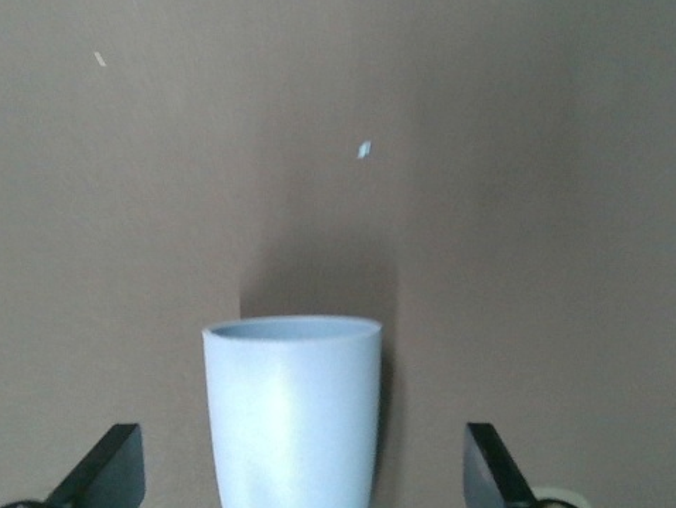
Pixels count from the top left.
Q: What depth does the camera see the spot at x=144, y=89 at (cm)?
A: Roughly 29.3 centimeters from the viewpoint.
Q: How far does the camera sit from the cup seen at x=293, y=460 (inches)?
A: 8.4 inches or so.
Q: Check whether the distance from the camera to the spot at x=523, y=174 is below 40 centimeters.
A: Yes.
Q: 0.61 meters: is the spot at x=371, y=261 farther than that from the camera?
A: No.
